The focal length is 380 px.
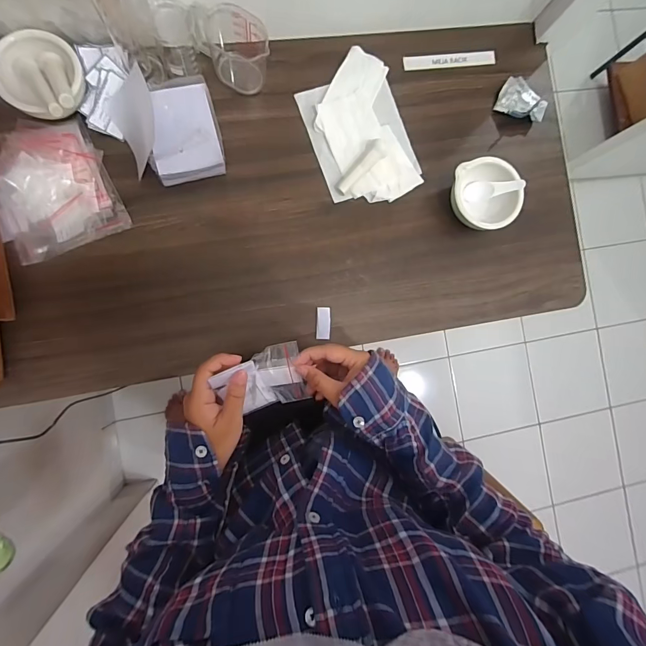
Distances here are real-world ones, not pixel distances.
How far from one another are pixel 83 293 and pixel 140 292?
2.74 inches

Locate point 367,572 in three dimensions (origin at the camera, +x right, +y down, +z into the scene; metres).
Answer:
(0.030, 0.167, 0.252)

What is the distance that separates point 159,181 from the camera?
1.658 ft

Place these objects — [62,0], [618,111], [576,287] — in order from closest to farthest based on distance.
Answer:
1. [62,0]
2. [576,287]
3. [618,111]

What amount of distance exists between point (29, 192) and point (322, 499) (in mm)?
493

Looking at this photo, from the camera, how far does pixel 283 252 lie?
53.2 centimetres

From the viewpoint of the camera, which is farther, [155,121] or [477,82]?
[477,82]

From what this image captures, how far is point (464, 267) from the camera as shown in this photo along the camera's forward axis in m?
0.571

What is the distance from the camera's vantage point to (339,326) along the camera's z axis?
0.538m

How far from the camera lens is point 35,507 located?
2.489 ft

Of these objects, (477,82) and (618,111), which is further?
(618,111)

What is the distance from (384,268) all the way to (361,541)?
36.5 cm

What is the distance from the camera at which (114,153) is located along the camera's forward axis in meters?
0.493

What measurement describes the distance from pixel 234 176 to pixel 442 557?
496mm

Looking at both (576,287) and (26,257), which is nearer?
(26,257)

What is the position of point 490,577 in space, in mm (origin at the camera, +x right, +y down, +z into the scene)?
(112, 170, 251)

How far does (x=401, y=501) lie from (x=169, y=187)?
48.0 centimetres

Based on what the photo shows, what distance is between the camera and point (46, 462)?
800mm

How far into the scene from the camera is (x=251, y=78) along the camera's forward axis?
1.726 feet

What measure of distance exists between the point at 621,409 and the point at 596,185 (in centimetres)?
89.8

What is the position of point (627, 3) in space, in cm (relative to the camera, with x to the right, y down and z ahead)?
(119.9, -125.6, 147.9)

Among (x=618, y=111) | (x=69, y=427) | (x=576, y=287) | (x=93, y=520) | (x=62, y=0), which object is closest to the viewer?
(x=62, y=0)

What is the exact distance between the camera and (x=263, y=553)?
288 millimetres
